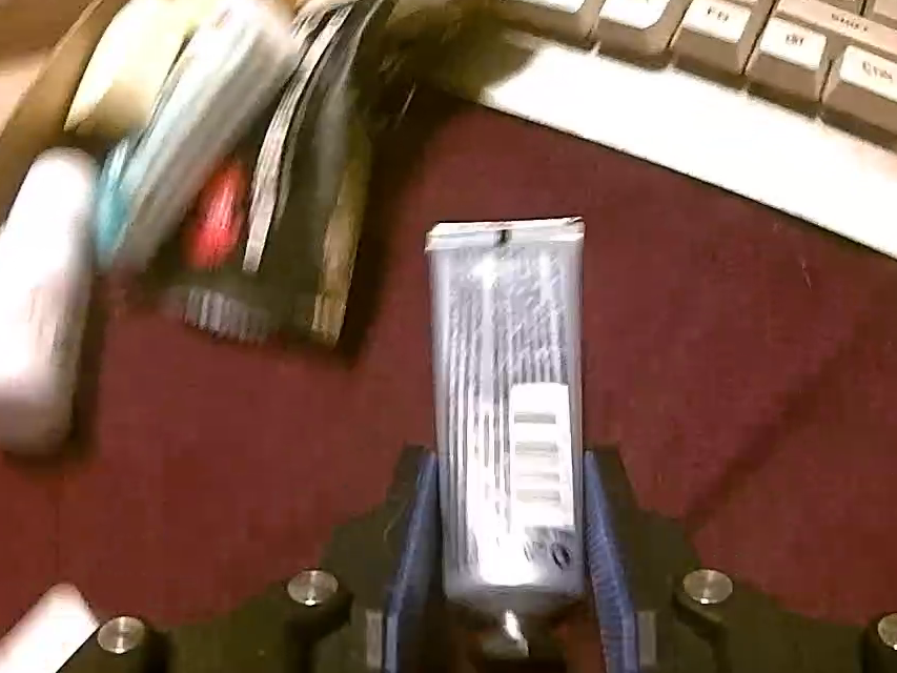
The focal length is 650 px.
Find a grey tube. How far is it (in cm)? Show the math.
Location: (505, 404)
Opposite edges: (435, 439), (581, 438)
Size in pixels = √((581 − 435)² + (439 − 438)²) = 146 px
Actual size ≈ 2.6 cm
Depth = focal length × actual size / size in pixels = 650 × 2.6 / 146 = 11.6 cm
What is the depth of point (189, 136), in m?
0.144
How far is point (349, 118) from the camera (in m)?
0.148
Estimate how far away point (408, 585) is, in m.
0.081
